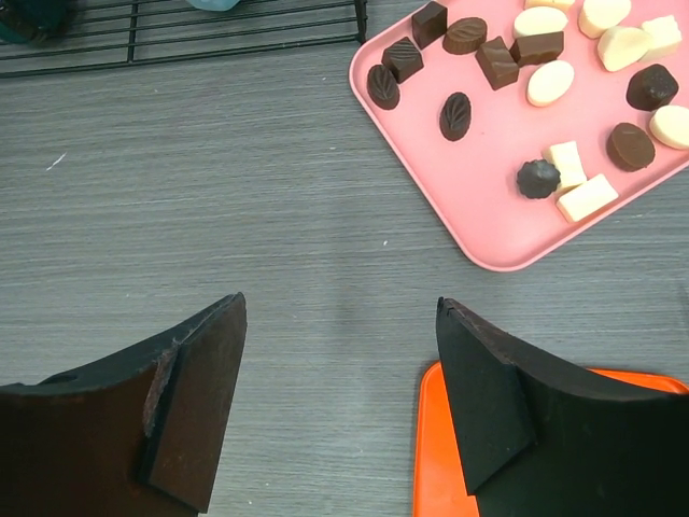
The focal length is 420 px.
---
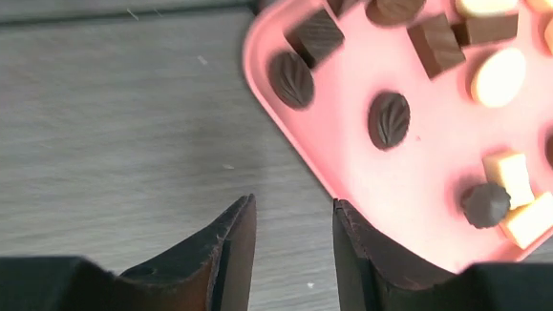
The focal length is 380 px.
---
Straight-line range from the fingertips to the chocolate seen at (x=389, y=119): 101 millimeters.
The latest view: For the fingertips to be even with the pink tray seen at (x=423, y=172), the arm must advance 69 millimeters.
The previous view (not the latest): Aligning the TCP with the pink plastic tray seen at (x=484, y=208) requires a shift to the right.
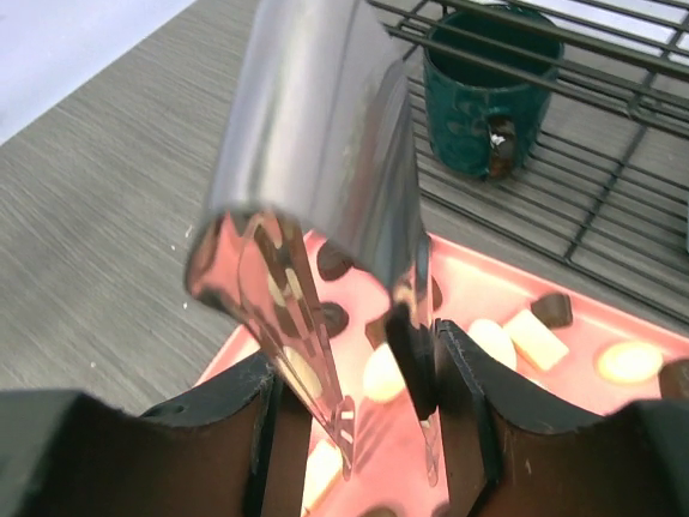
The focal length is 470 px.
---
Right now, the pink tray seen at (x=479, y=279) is 186 millimeters from the gripper tips.
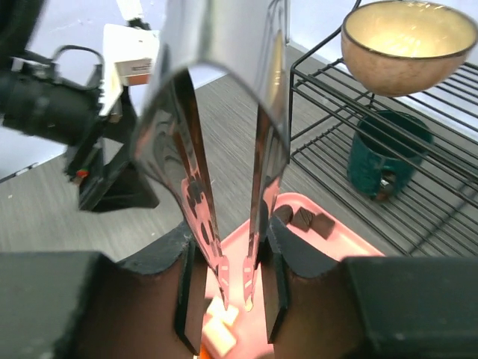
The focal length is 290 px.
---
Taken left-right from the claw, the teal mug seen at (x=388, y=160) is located 172 millimeters right.
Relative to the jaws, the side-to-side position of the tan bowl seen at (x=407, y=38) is 185 millimeters right.
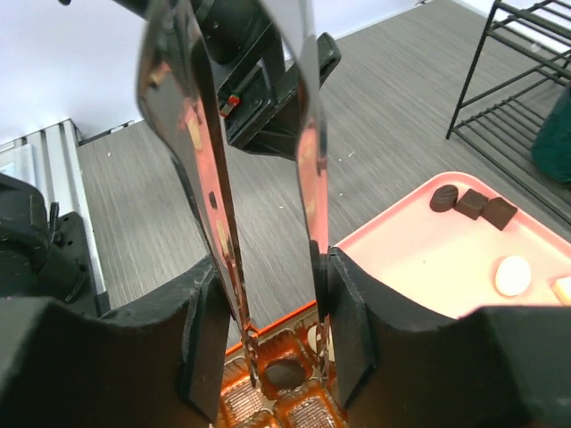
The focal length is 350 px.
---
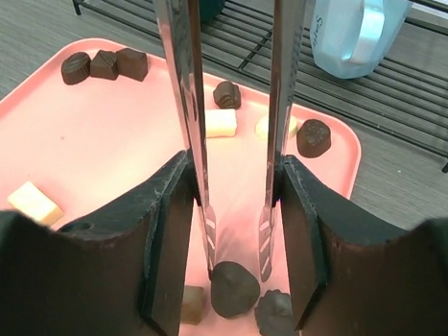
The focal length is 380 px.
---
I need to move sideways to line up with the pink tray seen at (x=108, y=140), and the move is 113 millimeters left.
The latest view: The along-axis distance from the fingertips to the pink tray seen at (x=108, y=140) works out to 109 millimeters.
